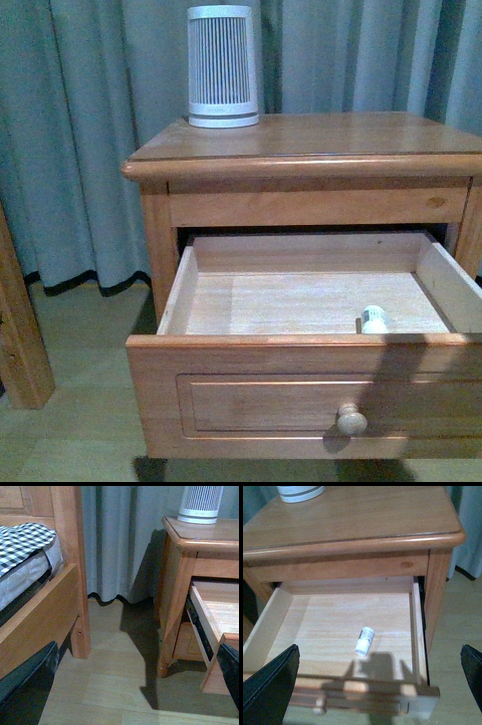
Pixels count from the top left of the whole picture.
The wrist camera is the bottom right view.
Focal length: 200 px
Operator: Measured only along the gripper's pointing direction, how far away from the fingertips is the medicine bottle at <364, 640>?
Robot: About 26.0 cm.
